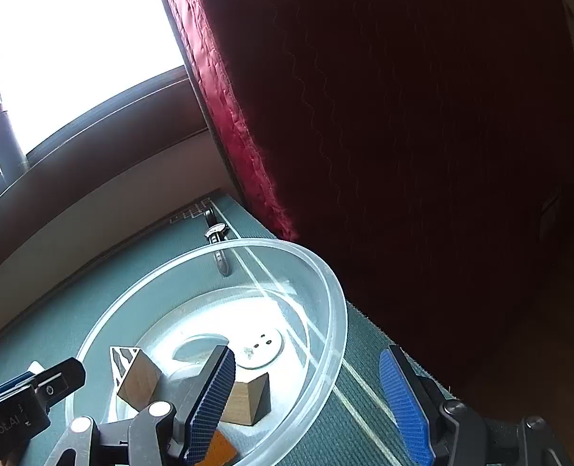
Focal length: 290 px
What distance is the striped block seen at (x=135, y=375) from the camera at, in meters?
0.166 meters

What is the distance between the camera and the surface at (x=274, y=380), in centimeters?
16.4 centimeters

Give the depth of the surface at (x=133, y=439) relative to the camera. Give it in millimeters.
53 millimeters

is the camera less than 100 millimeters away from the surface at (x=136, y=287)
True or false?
false

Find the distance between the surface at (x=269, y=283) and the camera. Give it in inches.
9.9 inches

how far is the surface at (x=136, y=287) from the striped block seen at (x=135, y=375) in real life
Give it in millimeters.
109 millimeters

